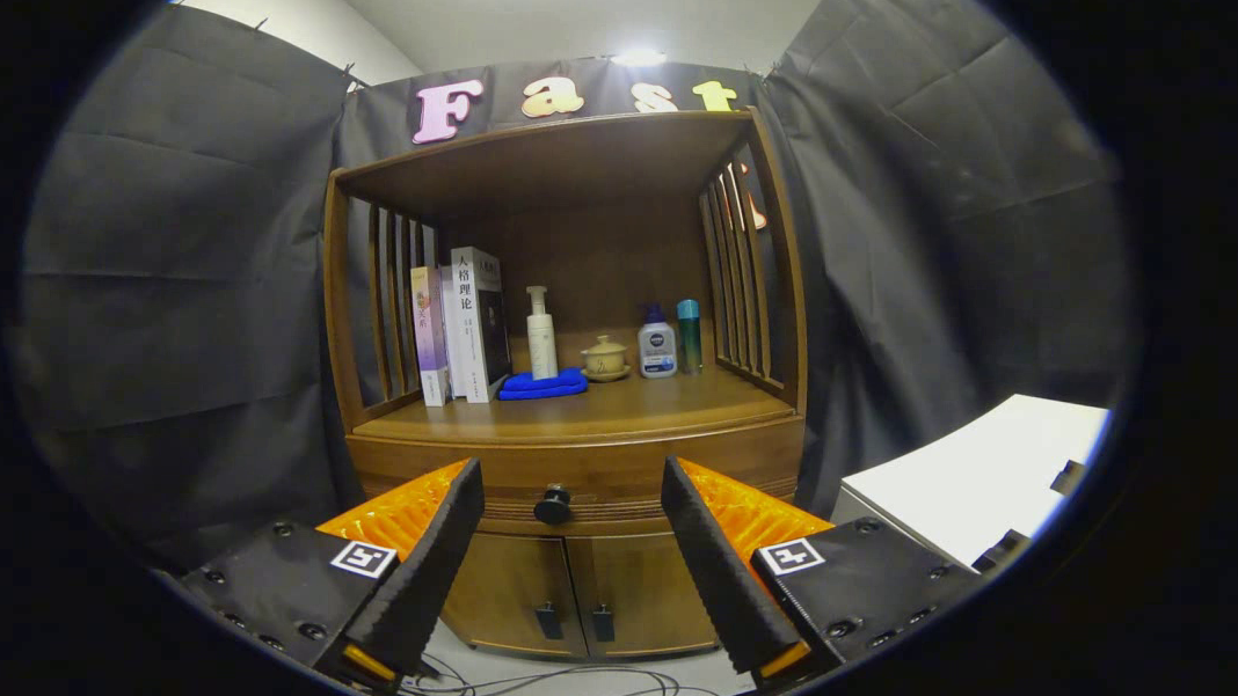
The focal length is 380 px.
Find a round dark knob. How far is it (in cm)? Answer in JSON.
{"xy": [551, 511], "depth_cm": 35.7}
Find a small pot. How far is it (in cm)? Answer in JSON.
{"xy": [602, 354], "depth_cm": 64.0}
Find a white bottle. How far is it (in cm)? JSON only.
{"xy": [540, 323], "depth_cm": 64.1}
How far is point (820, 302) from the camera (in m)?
1.05
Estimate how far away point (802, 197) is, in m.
1.16
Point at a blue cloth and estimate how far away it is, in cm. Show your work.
Pixel: (519, 387)
Edge pixels: (501, 388), (587, 379)
Size in pixels = sqrt((587 - 501)^2 + (388 - 379)^2) = 86 px
Physical size: about 13.4 cm
Depth = focal length * physical size / size in pixels = 380 * 13.4 / 86 = 59.2 cm
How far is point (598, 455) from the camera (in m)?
0.37
